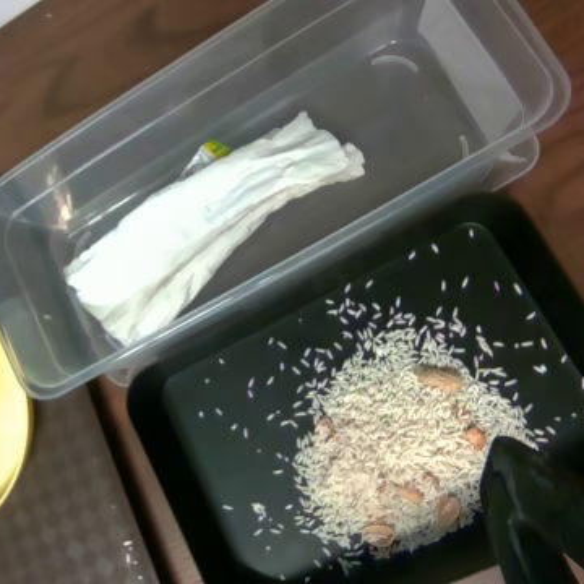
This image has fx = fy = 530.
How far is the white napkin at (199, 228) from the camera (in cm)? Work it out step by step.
Physical span ≈ 19.5 cm
Endpoints: (91, 313), (327, 131)
Apparent span = √((327 − 91)² + (313 − 131)²) = 298 px
Depth = focal length × physical span / apparent span = 530 × 19.5 / 298 = 34.7 cm
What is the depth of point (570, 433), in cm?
31.0
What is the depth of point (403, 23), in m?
0.338
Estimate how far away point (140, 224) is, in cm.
34.5
